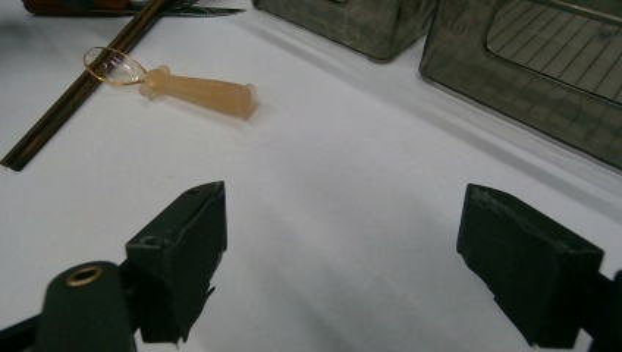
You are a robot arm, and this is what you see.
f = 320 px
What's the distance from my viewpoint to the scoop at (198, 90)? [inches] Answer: approx. 7.8 inches
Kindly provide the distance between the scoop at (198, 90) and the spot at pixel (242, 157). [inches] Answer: approx. 2.3 inches
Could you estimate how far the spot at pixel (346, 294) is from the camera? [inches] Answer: approx. 5.0 inches
